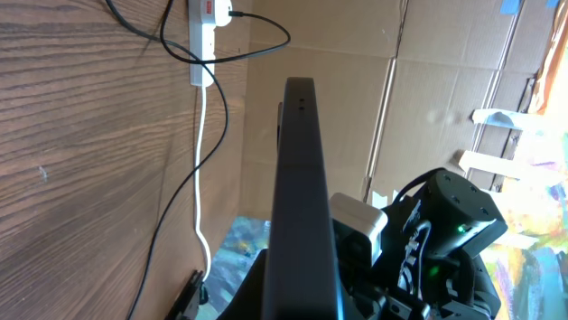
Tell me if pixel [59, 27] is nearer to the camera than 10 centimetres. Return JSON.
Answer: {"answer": false}
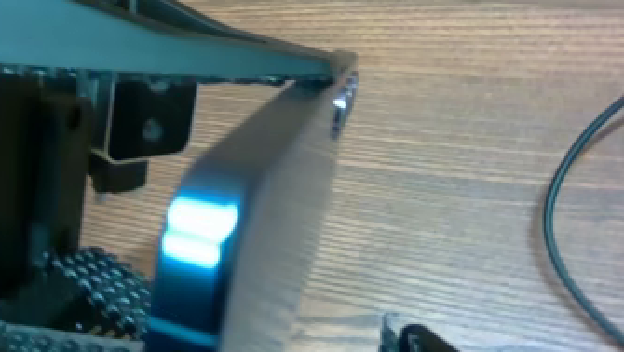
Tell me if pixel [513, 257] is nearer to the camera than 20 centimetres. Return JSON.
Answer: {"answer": false}
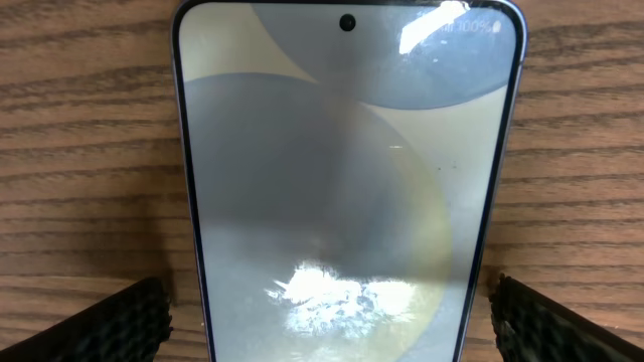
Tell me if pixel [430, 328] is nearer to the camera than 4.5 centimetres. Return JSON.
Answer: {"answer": false}
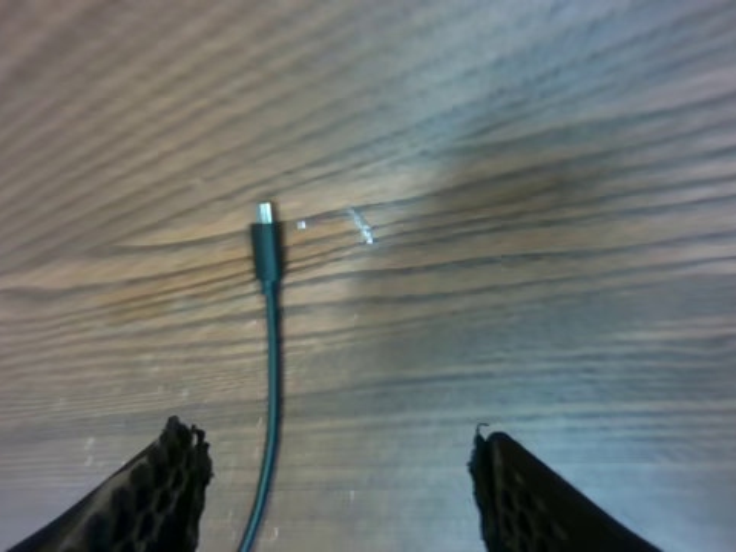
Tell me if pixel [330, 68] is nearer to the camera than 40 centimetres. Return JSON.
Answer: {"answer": true}
